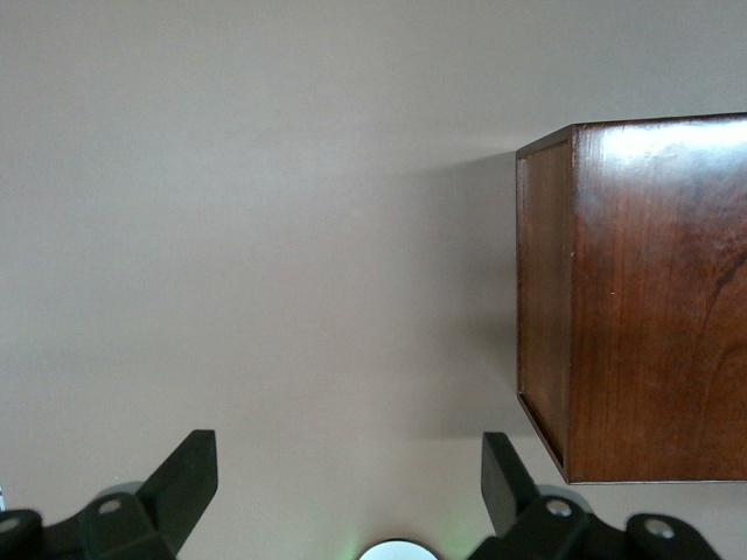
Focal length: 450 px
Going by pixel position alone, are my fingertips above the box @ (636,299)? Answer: No
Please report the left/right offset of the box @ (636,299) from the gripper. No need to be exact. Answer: Right by 10 inches
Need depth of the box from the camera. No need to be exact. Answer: Around 16 inches
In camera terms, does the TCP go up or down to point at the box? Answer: Up
